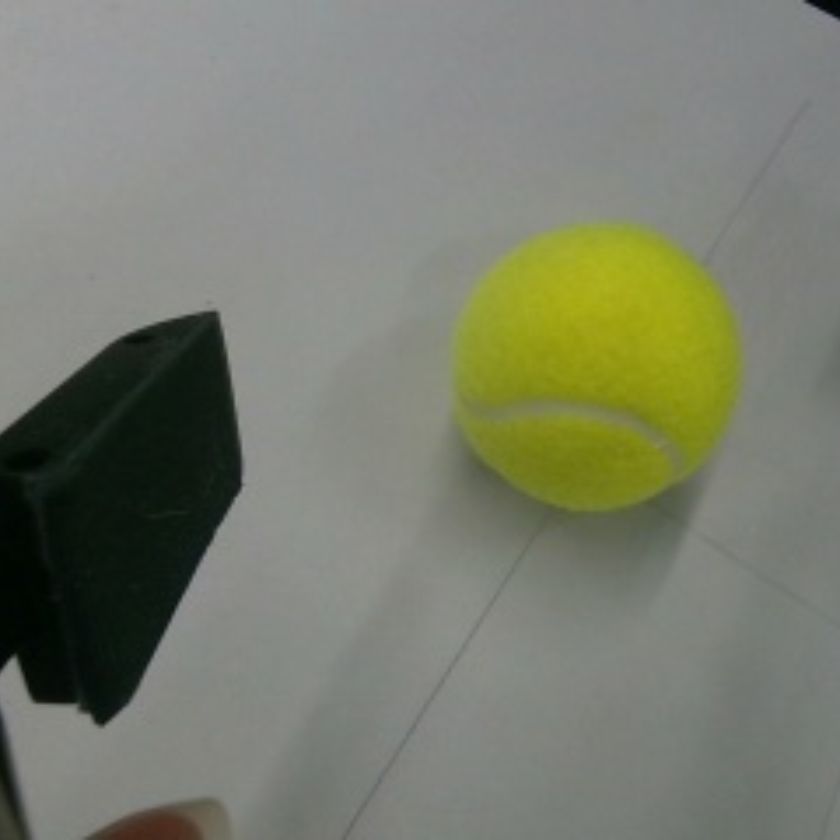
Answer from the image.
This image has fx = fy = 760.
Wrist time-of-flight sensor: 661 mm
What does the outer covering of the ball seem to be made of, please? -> Fuzzy felt
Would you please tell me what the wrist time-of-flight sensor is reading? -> 661 mm
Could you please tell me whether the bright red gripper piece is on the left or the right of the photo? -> It's on the left, but it's very dark, not red.
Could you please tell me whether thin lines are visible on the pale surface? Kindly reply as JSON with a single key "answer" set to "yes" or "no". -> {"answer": "yes"}
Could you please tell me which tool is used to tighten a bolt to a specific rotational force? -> A torque wrench
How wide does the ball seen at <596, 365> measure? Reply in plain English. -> The physical width of the ball seen at <596, 365> comes out to 0.06 meters.
